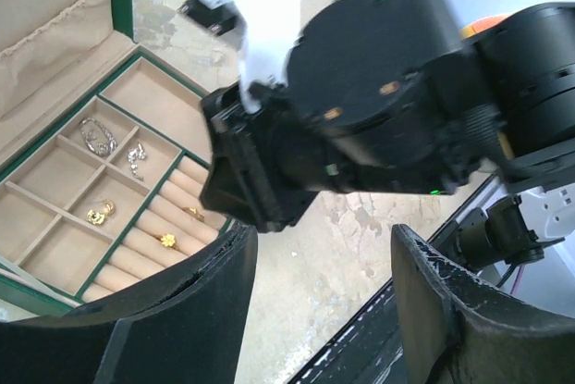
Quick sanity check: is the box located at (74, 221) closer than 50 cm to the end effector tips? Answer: Yes.
